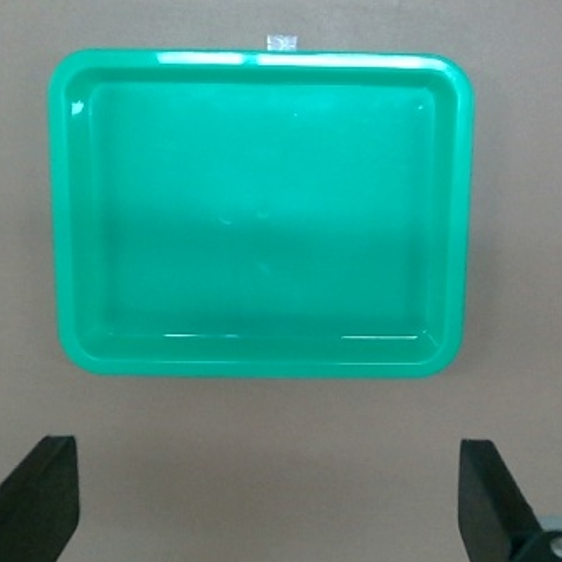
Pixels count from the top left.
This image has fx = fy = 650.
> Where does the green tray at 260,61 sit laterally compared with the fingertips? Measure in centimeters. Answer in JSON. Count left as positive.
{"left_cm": 3.0}
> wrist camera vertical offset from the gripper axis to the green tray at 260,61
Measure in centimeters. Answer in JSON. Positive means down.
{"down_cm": -14.5}
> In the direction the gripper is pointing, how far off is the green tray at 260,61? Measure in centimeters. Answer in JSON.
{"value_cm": 34.7}
